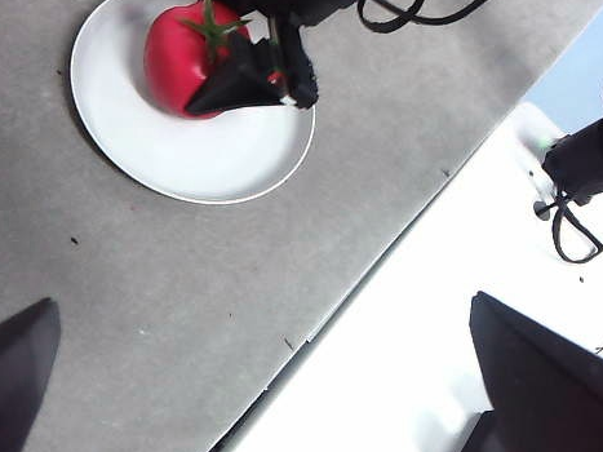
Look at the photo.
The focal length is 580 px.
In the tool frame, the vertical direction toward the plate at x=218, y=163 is down.
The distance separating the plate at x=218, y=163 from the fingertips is 315 millimetres.
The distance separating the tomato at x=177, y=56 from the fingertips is 293 millimetres.
